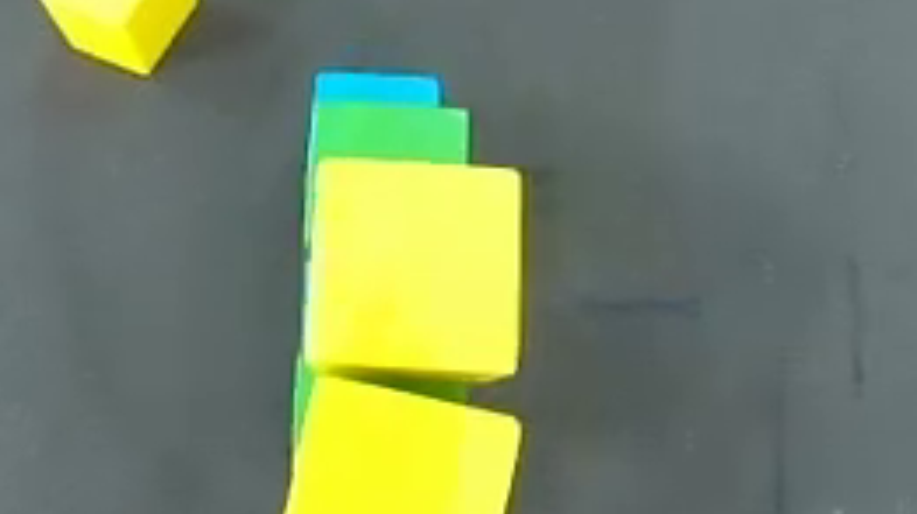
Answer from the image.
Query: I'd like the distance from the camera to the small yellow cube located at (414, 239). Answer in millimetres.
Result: Roughly 101 mm.
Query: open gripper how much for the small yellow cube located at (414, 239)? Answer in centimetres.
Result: Roughly 2.9 cm.
